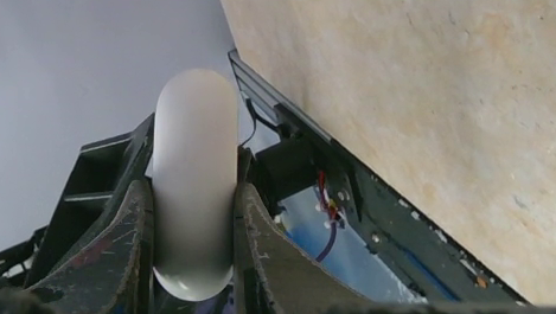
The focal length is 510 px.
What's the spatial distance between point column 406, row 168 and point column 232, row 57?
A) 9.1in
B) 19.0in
B) 19.0in
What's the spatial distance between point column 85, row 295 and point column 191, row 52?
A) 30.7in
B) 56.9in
A) 30.7in
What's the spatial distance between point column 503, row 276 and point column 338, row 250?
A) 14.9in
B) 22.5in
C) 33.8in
A) 14.9in
